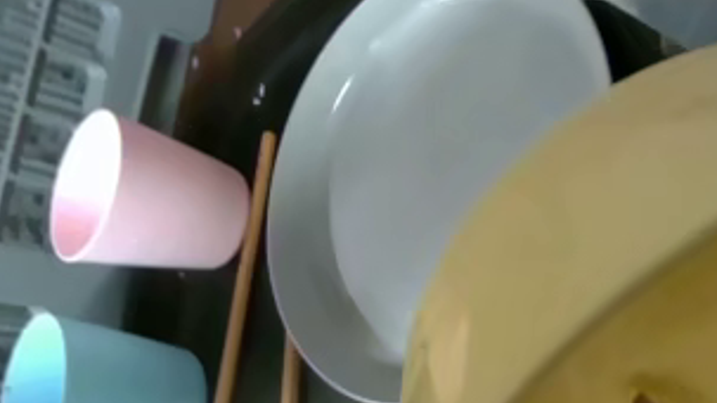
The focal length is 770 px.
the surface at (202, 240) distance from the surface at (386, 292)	0.12 metres
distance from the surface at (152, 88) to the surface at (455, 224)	0.27 metres
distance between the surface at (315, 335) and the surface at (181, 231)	0.10 metres
